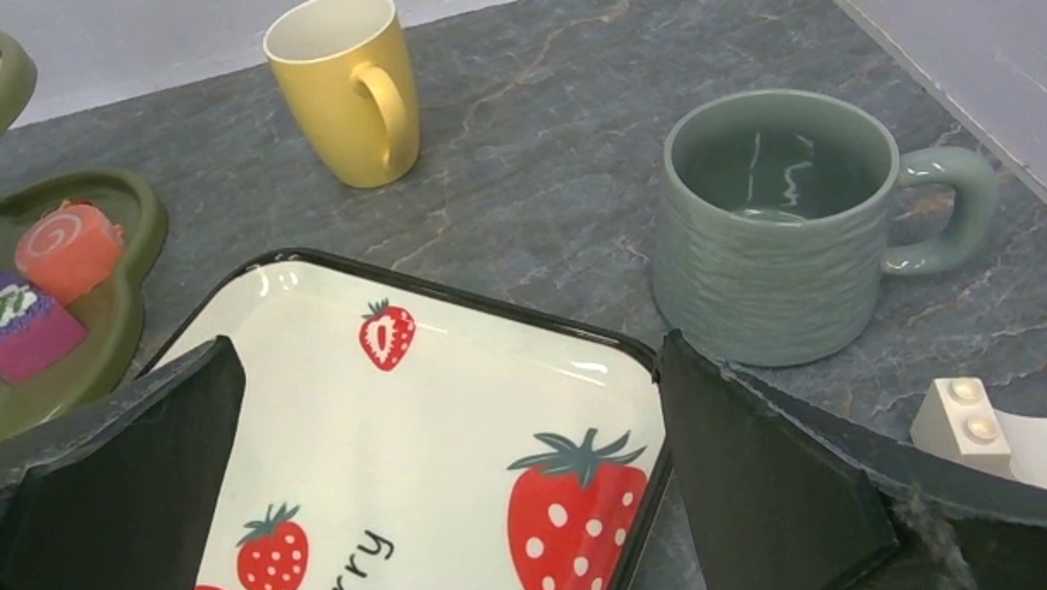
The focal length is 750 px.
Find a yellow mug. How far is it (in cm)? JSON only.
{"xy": [360, 92], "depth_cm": 41.3}
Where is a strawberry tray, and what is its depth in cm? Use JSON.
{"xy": [446, 470], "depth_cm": 32.8}
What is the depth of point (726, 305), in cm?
31.4
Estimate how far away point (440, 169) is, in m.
0.480
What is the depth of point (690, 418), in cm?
13.0
